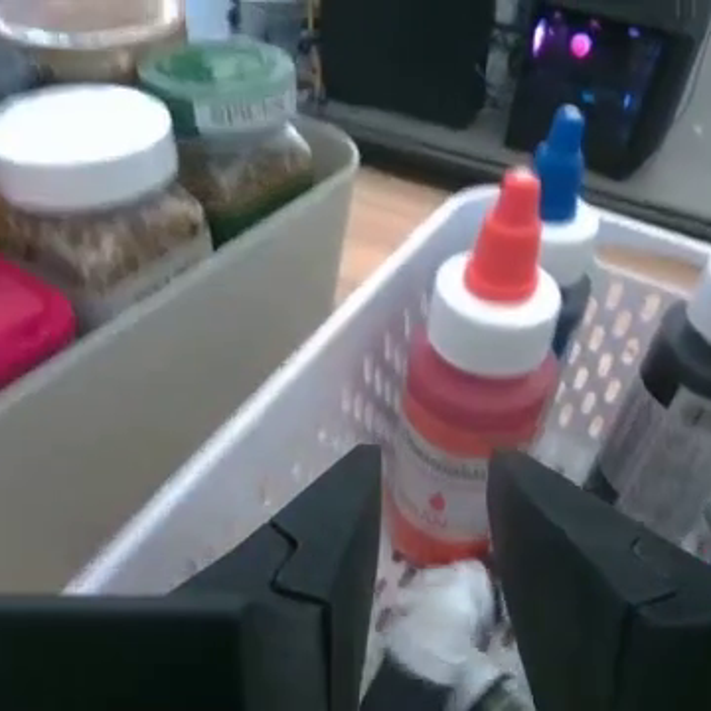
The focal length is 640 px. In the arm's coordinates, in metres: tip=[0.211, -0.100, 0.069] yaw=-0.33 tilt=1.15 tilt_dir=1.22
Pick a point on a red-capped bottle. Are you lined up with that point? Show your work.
Red-capped bottle: at (471, 403)
Going straight down, the gripper lands at: (414, 640)
Error right in the picture: about 0.009 m
Error up in the picture: about 0.029 m
Picture right, in the arm's axes = (cos(yaw), sin(yaw)) = (cos(-0.33), sin(-0.33)) = (0.946, -0.324)
Picture up, in the arm's axes = (-sin(yaw), cos(yaw)) = (0.324, 0.946)
Move = error right * picture right + error up * picture up = 0.009 * (0.946, -0.324) + 0.029 * (0.324, 0.946) = (0.018, 0.025) m
Target = tip + move = (0.211, -0.100) + (0.018, 0.025) = (0.229, -0.075) m
Distance to move = sqrt(0.018^2 + 0.025^2) = 0.031 m
Lined up (within 0.02 m)? 0.031 >= 0.02, so no
